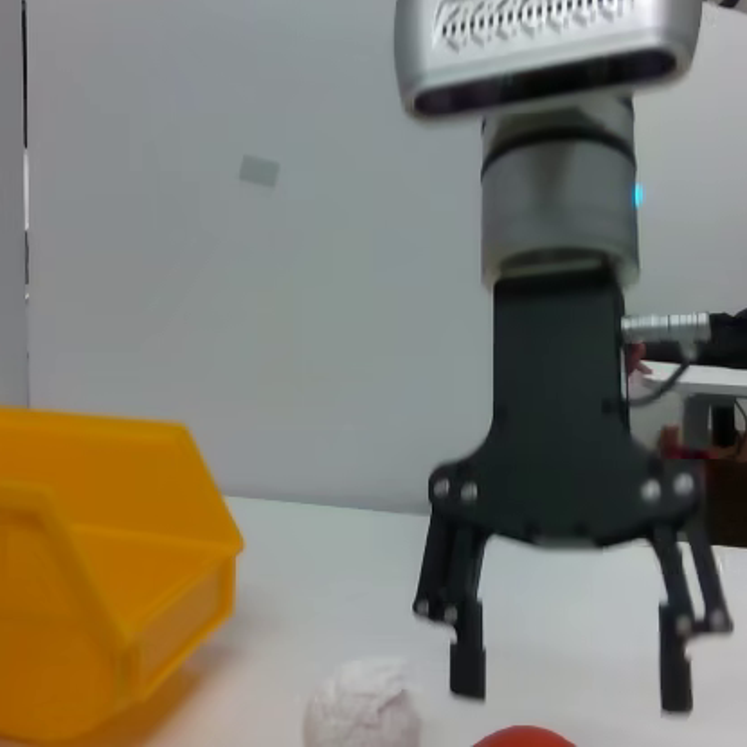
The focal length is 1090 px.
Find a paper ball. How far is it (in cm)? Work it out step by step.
Location: (366, 713)
Opposite edges: (308, 702), (414, 702)
Size in the image = 414 - 308 = 106 px
True size ~ 4.7 cm
Distance from the camera = focal length * true size / size in the image = 1090 * 4.7 / 106 = 48.3 cm
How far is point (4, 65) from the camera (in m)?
0.859
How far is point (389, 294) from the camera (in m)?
0.841
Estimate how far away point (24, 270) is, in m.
0.903
